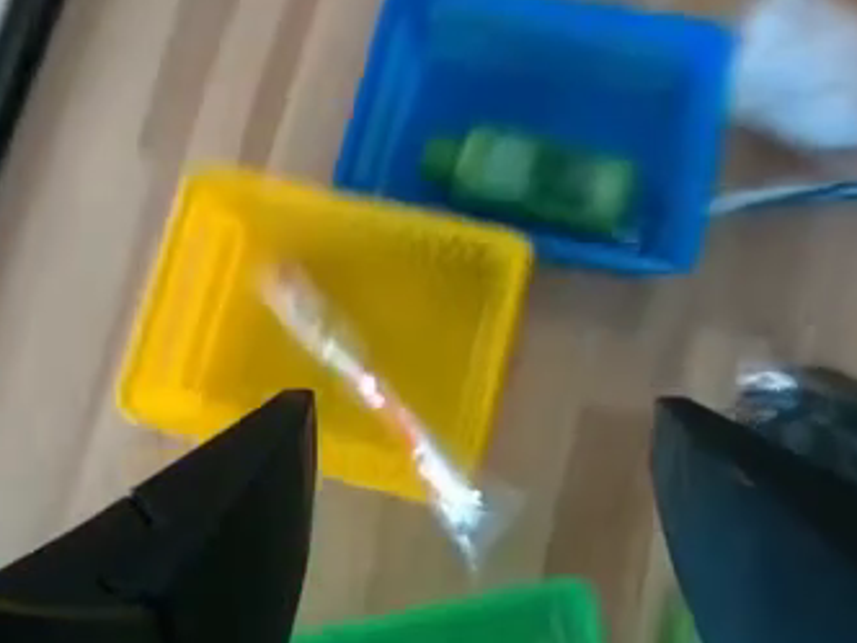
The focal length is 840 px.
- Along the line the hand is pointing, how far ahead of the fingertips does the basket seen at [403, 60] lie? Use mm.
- 326 mm
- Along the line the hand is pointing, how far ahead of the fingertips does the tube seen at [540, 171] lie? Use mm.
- 287 mm
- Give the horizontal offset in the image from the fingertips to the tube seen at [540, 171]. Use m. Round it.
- 0.05 m to the right
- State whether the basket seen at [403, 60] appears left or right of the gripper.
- Left
